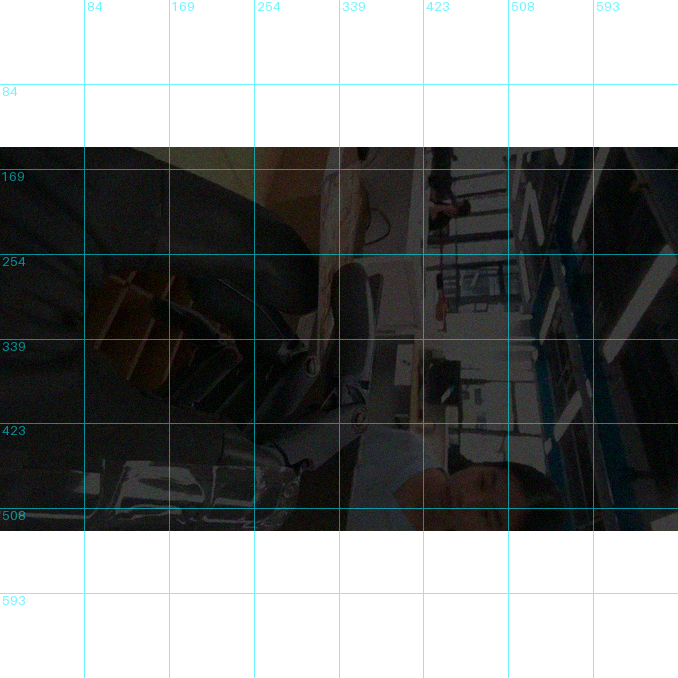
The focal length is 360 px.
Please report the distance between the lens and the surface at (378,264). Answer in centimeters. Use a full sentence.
The camera depth at the surface at (378,264) is 65.5 centimeters.
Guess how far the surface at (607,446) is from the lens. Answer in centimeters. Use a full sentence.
Measured from the camera, the surface at (607,446) is 292.8 centimeters away.
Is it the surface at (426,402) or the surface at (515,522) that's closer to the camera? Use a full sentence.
Depth-wise, of the surface at (426,402) and the surface at (515,522), the nearer is the surface at (515,522).
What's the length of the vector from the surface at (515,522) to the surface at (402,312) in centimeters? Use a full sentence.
The straight-line distance between the surface at (515,522) and the surface at (402,312) is 45.0 centimeters.
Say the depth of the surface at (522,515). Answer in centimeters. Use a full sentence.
The camera's distance to the surface at (522,515) comes out to 65.9 centimeters.
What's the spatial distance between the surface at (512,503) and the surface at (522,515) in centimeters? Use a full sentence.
The Euclidean distance from the surface at (512,503) to the surface at (522,515) measures 2.5 centimeters.
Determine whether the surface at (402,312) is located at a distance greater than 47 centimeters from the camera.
Yes
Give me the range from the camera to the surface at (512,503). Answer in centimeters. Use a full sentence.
The camera's distance to the surface at (512,503) comes out to 67.2 centimeters.
